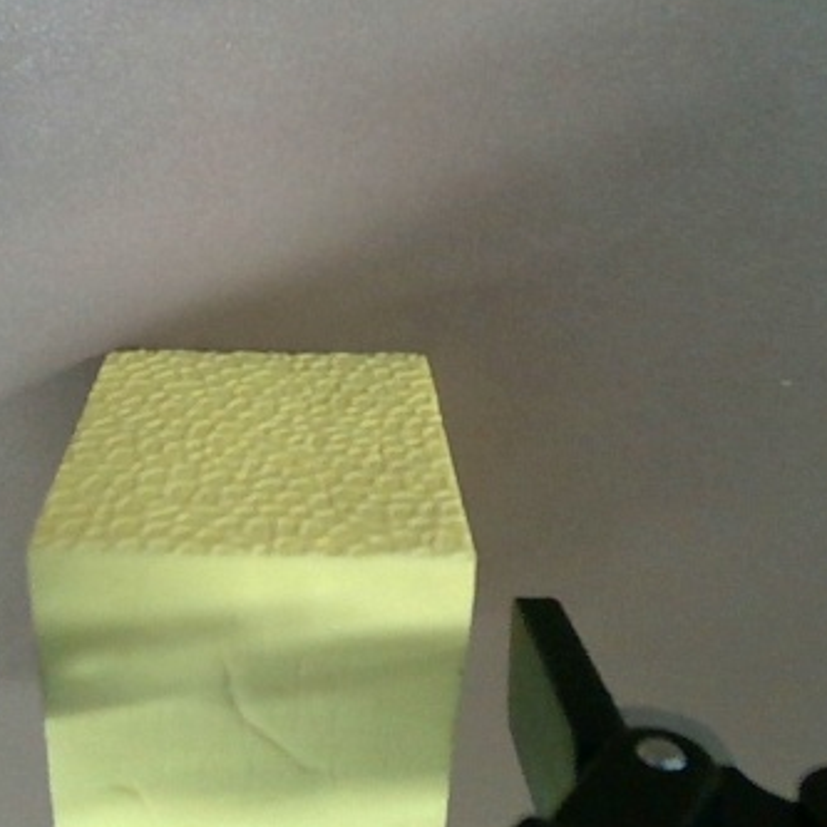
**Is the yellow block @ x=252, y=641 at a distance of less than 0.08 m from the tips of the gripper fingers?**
Yes.

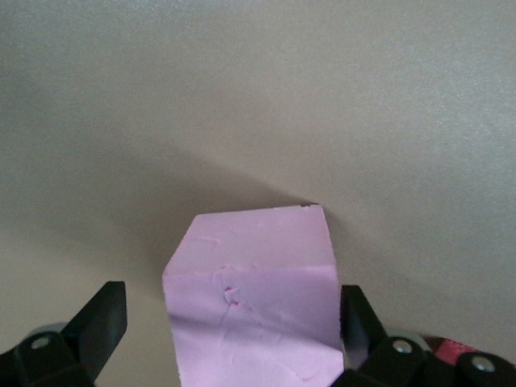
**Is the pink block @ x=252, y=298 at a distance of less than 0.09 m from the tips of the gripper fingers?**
Yes.

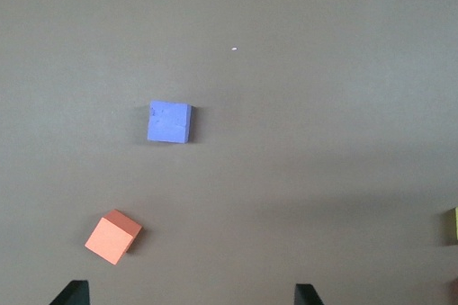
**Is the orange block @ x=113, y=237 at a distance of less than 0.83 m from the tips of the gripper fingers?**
Yes.

